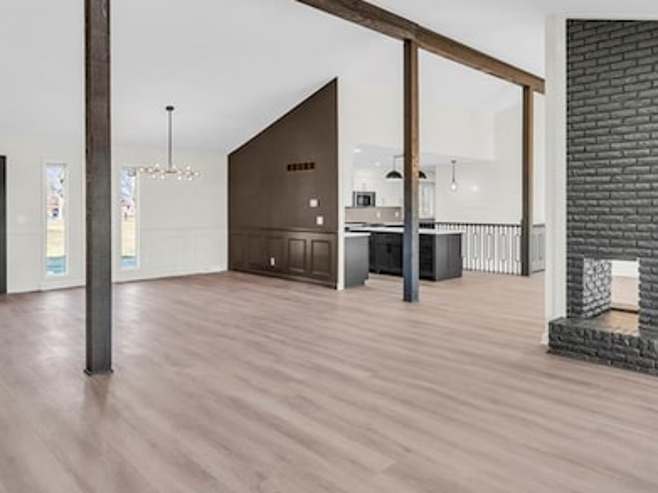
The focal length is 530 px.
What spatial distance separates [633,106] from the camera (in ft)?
14.8

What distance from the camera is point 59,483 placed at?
251cm

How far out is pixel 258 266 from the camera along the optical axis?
9.96 metres

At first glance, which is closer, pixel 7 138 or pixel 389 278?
pixel 7 138

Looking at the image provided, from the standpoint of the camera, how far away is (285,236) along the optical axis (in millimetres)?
9292

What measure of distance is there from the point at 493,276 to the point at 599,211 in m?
5.04

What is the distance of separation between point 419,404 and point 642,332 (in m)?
2.16

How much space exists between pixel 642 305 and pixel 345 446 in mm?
3090

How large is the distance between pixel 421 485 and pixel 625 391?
2088 millimetres

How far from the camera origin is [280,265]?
9.47 meters

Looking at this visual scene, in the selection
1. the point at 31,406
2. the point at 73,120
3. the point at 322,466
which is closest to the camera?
the point at 322,466

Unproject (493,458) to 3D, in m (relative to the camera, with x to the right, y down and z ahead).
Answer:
(0.83, 1.06, 2.76)

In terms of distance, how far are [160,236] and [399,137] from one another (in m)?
4.60

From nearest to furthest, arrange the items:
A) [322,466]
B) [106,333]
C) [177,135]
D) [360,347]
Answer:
[322,466] → [106,333] → [360,347] → [177,135]

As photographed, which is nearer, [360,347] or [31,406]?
[31,406]

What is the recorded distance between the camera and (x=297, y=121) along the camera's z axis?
29.2 feet

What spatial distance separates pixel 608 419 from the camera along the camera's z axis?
3.27 metres

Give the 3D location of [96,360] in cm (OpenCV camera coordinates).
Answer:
(-174, 85, 406)

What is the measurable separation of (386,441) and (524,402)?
3.67 ft

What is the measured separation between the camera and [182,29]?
6017mm

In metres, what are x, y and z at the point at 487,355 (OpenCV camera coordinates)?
(1.35, 0.92, 4.60)

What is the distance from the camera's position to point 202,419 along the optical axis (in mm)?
3246

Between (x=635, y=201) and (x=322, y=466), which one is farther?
(x=635, y=201)
